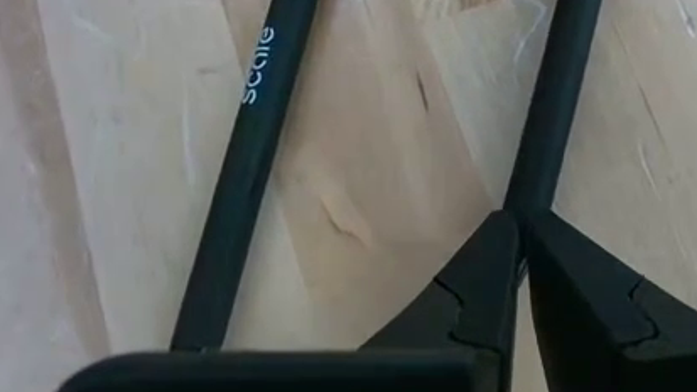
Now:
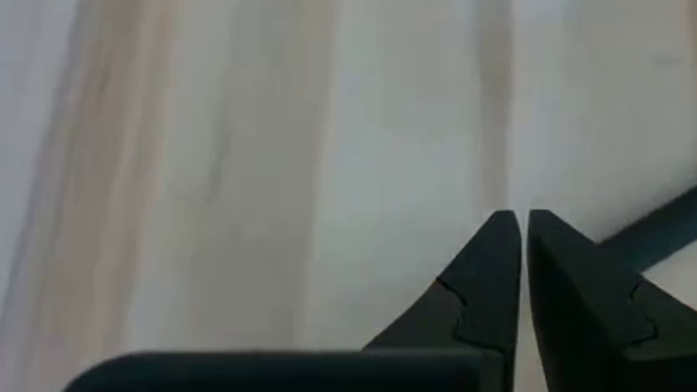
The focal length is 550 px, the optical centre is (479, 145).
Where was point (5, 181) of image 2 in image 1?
out of view
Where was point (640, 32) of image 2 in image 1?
[181, 48]
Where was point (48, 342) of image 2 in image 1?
out of view
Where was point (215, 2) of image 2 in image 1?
out of view
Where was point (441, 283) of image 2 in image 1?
on the gripper
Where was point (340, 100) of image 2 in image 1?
out of view
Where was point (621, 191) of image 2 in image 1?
[203, 209]
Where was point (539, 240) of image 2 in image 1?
on the gripper
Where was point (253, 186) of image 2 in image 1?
out of view
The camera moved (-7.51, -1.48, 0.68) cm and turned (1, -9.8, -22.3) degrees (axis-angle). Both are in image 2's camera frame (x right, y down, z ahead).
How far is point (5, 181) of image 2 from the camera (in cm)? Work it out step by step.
Same point in image 1: out of view, so can't triangulate
Depth by eye ≈ 14.6 cm
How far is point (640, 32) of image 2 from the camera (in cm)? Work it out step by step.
Same point in image 1: (181, 48)
Lens distortion: small
Corrected for the turn = (181, 48) rotated by (-1, 9.8, 22.3) degrees = (344, -17)
Shift in x = 344 - 640 = -296 px
Pixels from centre = 344 - 479 = -135 px
Depth = (focal length × move right - pixels from centre × move ahead) / shift = (550 × (-7.51) - (-135) × 0.68) / (-296) = (-4130.5 - (-91.8)) / (-296) = -4038.7 / (-296) = 13.6 cm
